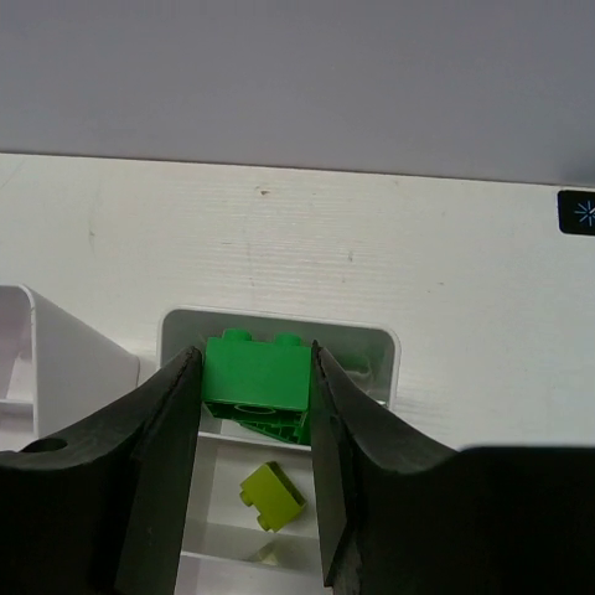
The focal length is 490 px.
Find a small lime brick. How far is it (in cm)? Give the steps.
Position in the image: (272, 495)
Edges: (253, 472), (290, 522)
Apparent size = √((290 − 253)² + (522 − 472)²) = 62 px
Real size ≈ 3.3 cm
Distance = focal length × real size / apparent size = 490 × 3.3 / 62 = 26.1 cm
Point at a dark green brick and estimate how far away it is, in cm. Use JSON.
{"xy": [255, 370], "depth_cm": 14.0}
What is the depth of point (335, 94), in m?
0.289
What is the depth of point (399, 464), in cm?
6.7
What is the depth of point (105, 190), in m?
0.376
